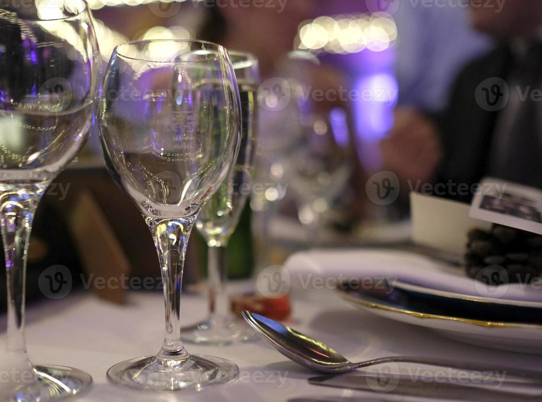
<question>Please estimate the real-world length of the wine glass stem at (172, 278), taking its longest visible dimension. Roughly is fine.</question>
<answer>Approx. 7 centimeters</answer>
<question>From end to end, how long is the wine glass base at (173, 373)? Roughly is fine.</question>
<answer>Approx. 7 centimeters</answer>
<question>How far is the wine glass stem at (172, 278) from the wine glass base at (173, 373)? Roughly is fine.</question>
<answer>Approx. 5 centimeters</answer>
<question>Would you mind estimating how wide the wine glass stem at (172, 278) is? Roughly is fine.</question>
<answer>Approx. 1 centimeter</answer>
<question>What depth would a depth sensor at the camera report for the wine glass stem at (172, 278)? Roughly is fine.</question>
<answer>Approx. 41 centimeters</answer>
